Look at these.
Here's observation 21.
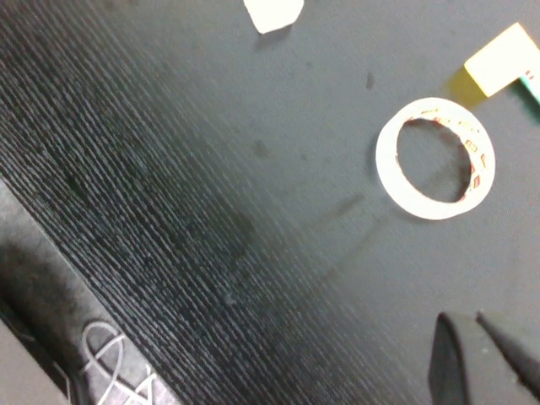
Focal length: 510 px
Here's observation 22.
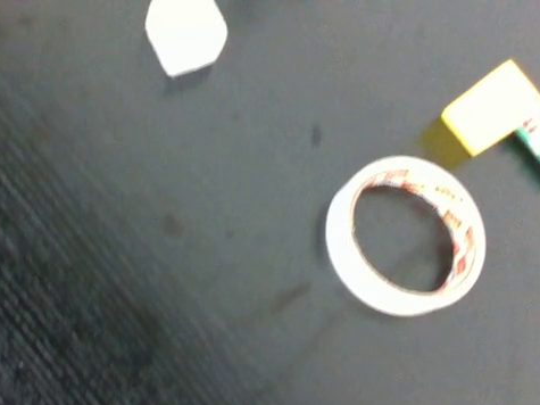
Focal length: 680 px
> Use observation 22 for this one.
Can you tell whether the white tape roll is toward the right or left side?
right
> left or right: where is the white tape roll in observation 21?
right
